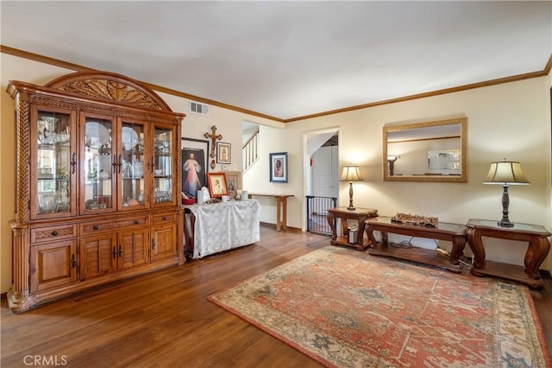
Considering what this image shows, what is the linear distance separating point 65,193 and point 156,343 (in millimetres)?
1907

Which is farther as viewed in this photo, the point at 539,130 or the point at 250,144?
the point at 250,144

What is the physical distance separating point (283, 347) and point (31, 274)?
2455 mm

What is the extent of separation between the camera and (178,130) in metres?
3.66

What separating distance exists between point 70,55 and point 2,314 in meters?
2.63

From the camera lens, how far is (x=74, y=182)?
2764mm

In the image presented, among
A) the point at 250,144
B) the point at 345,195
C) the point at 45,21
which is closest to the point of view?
the point at 45,21

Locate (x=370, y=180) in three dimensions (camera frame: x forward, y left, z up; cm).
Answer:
(480, -175, 7)

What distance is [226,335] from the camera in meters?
2.06

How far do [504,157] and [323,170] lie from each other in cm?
531

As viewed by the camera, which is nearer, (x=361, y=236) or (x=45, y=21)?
(x=45, y=21)

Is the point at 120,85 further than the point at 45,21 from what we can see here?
Yes

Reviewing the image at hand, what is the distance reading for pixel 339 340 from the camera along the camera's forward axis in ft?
6.50

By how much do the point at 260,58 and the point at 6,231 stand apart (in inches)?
127

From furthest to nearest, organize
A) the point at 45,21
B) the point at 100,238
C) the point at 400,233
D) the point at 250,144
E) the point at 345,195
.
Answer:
the point at 250,144 → the point at 345,195 → the point at 400,233 → the point at 100,238 → the point at 45,21

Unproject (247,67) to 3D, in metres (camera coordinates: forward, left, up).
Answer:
(3.16, 0.34, 1.42)

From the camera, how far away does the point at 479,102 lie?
372 cm

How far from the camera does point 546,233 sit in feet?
9.32

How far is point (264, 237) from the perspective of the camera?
17.2 feet

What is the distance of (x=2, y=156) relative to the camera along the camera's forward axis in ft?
8.61

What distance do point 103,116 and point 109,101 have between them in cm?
18

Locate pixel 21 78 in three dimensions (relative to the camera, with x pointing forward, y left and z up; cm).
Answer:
(274, 269, 112)

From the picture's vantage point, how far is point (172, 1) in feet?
6.47
